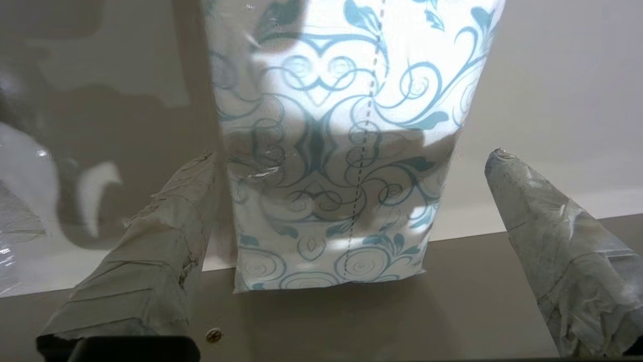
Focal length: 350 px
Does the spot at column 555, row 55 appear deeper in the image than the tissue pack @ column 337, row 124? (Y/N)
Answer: Y
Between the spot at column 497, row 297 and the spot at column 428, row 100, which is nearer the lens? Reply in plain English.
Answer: Of the spot at column 428, row 100 and the spot at column 497, row 297, the one in front from the camera's view is the spot at column 428, row 100.
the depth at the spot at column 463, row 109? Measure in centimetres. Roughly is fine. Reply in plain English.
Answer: The depth of the spot at column 463, row 109 is 13 centimeters.
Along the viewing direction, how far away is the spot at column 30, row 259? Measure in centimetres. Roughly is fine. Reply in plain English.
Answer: From the lens, the spot at column 30, row 259 is about 18 centimeters away.
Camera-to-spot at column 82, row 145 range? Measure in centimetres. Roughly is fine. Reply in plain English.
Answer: The depth of the spot at column 82, row 145 is 15 centimeters.
